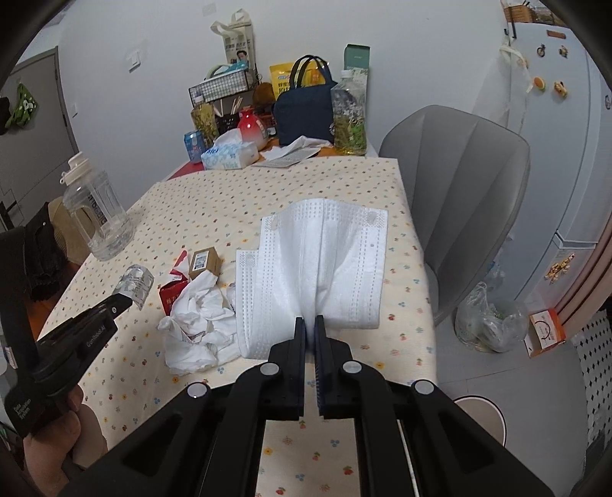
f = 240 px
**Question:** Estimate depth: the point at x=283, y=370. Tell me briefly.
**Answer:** From the viewpoint of this photo, the point at x=283, y=370 is 8 cm away.

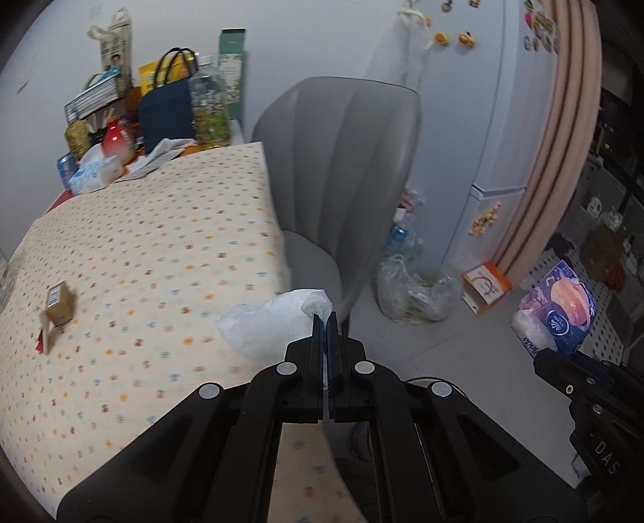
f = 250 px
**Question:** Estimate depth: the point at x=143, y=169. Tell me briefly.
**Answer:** From the viewpoint of this photo, the point at x=143, y=169 is 43 cm away.

